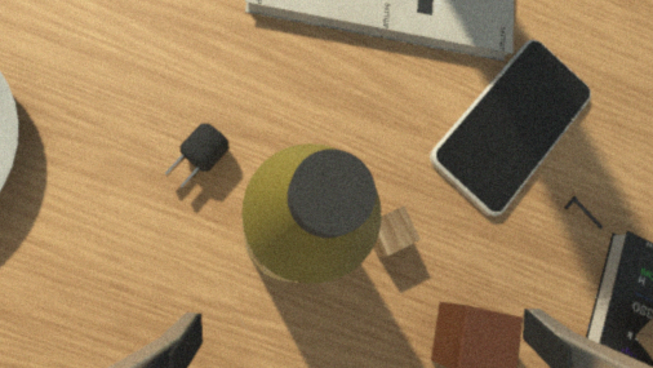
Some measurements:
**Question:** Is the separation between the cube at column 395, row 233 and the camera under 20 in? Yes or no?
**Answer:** yes

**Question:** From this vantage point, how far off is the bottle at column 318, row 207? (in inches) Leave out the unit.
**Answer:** 6.1

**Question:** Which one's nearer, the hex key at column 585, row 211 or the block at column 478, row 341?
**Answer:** block

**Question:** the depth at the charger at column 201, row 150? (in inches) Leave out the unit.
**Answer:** 11.4

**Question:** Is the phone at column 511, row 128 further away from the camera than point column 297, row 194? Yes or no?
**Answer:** yes

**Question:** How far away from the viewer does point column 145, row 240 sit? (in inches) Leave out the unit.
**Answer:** 11.7

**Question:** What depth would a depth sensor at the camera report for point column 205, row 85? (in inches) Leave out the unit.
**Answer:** 12.8

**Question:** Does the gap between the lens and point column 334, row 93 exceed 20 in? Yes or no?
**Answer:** no

